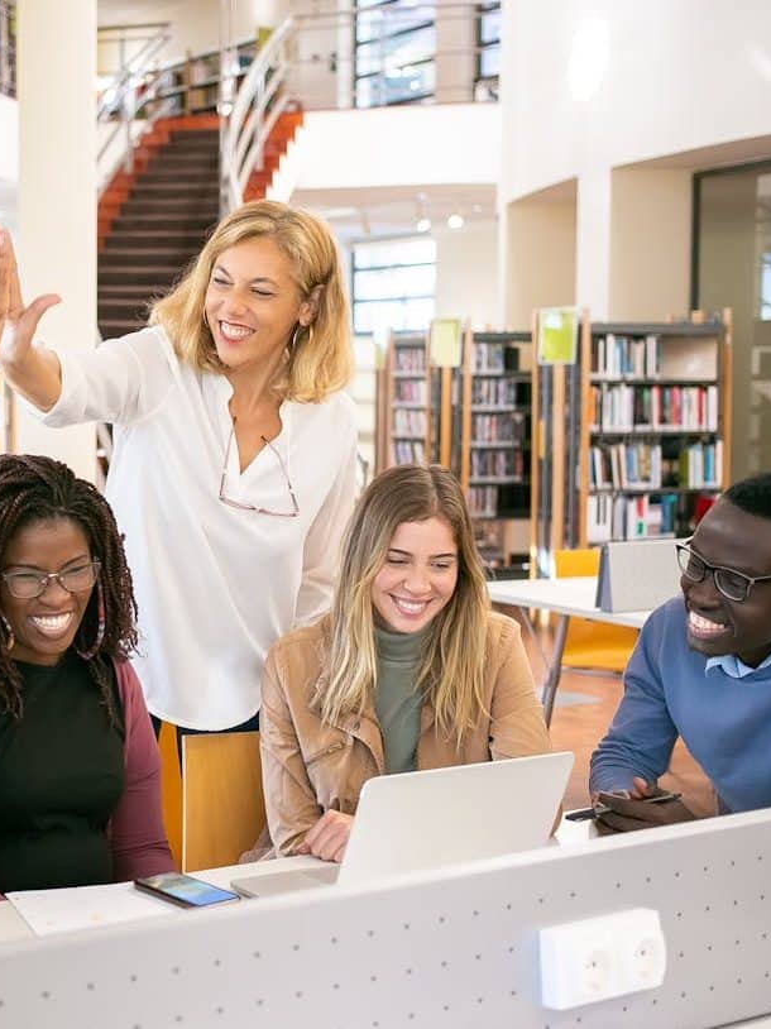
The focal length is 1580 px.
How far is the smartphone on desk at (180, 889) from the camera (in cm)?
198.7
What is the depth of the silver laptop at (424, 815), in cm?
175.6
